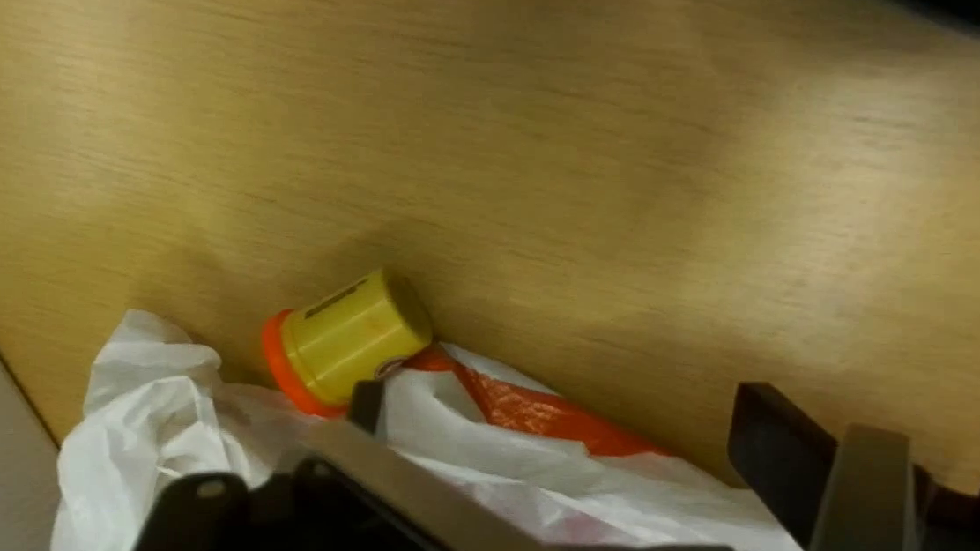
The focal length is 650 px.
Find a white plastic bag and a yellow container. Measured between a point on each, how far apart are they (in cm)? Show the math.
White plastic bag: pixel (172, 425), depth ≈ 26.0 cm
Yellow container: pixel (336, 343), depth ≈ 25.8 cm
Difference across the image ≈ 7.4 cm
Depth difference = 26.0 − 25.8 = 0.2 cm
Distance = √(difference across the image² + depth difference²) = √(7.4² + 0.2²) = 7.4 cm
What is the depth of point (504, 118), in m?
0.248
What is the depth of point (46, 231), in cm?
32.6
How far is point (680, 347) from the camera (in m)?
0.259
